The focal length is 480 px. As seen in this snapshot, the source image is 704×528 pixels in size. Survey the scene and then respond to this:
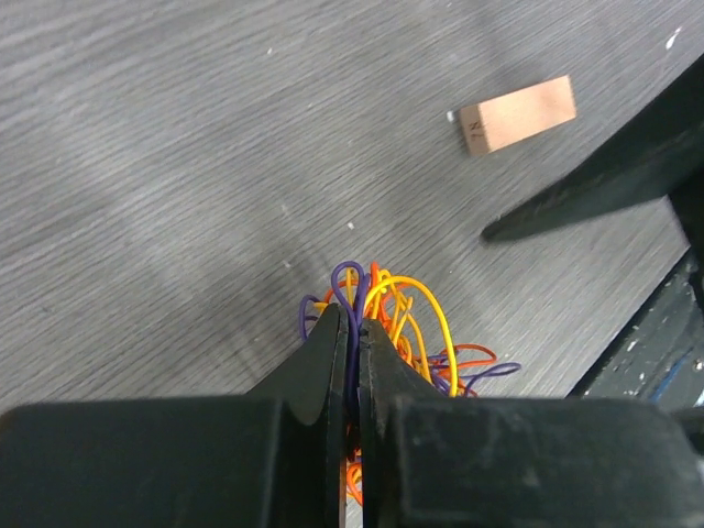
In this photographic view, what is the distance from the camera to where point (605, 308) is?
316 millimetres

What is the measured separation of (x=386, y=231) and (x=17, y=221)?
0.142 meters

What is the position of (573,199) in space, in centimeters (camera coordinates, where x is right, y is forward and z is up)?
(7.4, 15.5, 2.1)

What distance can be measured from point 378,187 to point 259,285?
7.2cm

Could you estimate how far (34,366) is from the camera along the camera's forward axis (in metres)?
0.156

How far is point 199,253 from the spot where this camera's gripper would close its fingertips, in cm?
7.0

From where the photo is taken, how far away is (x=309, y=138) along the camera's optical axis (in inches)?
7.92

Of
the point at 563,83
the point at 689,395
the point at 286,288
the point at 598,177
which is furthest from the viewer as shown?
the point at 689,395

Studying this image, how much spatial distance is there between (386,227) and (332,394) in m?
0.148

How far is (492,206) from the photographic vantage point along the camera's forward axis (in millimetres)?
257

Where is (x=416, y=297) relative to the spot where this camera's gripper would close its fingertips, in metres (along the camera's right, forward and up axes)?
(0.031, 0.084, 0.002)

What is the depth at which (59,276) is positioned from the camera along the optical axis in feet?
0.520

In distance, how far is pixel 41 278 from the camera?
15.6cm

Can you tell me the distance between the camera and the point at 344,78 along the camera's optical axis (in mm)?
208

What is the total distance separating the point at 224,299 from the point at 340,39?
12.2 cm

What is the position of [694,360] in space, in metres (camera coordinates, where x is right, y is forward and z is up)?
(0.280, 0.376, -0.078)

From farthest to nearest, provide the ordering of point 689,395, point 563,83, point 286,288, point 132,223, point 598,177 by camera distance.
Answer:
point 689,395 → point 563,83 → point 286,288 → point 132,223 → point 598,177

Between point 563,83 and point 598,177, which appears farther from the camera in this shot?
point 563,83

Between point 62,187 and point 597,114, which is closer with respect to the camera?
point 62,187

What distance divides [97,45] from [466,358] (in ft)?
0.700

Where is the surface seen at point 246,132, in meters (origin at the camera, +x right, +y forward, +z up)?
(-0.041, 0.188, 0.052)

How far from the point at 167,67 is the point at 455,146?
0.139m

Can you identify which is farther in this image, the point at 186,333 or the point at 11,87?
the point at 186,333

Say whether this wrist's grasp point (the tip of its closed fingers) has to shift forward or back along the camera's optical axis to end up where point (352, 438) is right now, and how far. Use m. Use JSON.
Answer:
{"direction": "back", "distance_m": 0.052}

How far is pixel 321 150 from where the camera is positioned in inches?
8.04

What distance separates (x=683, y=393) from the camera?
370 millimetres

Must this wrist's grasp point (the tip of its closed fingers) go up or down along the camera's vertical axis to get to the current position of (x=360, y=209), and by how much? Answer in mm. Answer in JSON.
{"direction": "up", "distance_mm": 43}
